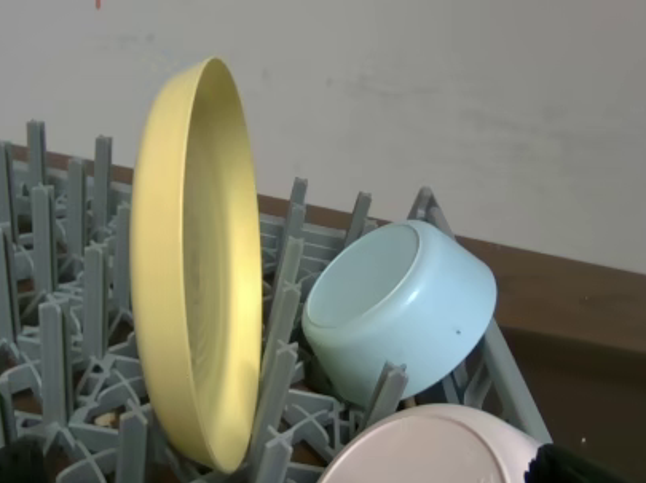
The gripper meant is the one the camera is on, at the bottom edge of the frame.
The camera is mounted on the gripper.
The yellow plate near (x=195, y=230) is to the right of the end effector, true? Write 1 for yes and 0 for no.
0
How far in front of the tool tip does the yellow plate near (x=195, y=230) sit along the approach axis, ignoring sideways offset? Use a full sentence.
The remaining forward travel before the fingers are even with the yellow plate near (x=195, y=230) is 18.9 cm.
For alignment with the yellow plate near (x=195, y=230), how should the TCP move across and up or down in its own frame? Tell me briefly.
Move the gripper 5.0 cm left and 2.3 cm down.
